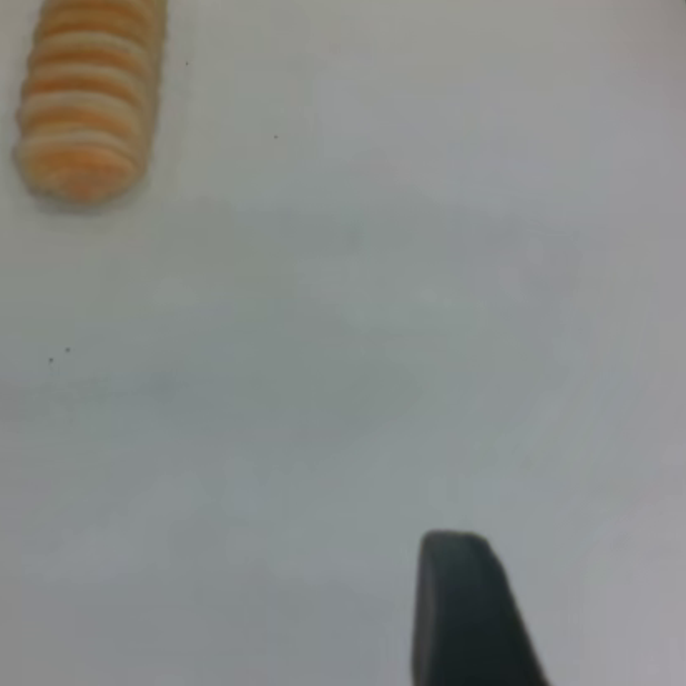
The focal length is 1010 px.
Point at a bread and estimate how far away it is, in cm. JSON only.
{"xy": [90, 82], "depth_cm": 46.8}
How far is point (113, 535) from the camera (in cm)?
42.2
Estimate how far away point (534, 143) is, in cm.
51.4
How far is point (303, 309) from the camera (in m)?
0.470
